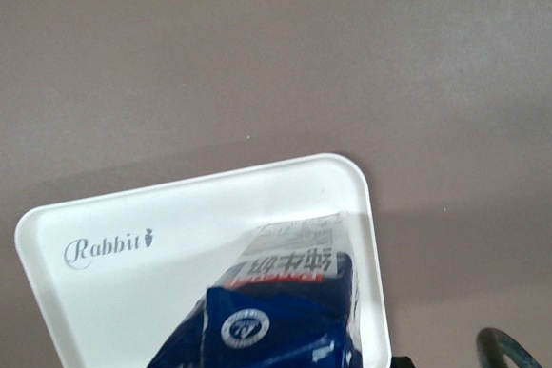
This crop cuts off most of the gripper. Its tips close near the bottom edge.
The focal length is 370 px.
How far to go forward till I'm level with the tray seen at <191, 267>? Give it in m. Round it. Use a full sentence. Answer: Along where the gripper points, the separation between its tips and the tray seen at <191, 267> is 0.16 m.
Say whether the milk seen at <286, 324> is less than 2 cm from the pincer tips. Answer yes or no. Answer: no
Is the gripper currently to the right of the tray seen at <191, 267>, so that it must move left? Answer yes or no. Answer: yes
